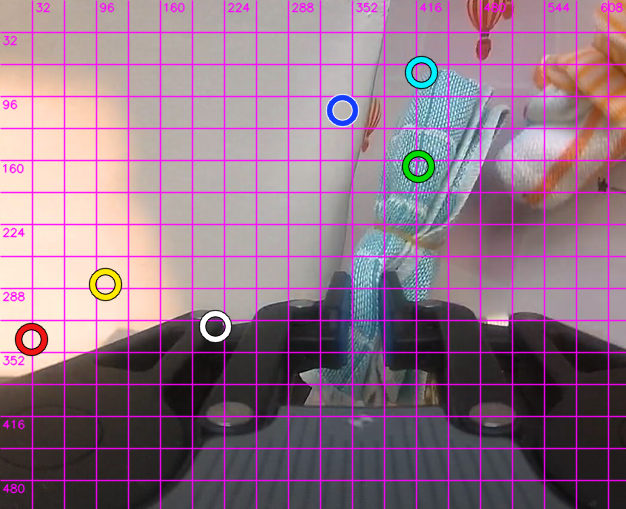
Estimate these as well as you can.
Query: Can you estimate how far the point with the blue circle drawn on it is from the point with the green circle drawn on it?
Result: Roughly 0.160 metres
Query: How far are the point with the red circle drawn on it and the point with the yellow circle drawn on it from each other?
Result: Roughly 0.063 metres
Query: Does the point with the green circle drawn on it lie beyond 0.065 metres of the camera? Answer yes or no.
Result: Yes
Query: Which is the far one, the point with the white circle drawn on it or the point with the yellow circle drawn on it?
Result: The point with the yellow circle drawn on it
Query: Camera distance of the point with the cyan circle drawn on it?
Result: Roughly 0.267 metres
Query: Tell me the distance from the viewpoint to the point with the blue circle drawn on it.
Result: Roughly 0.282 metres
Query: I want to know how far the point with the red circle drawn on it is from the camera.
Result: Roughly 0.230 metres
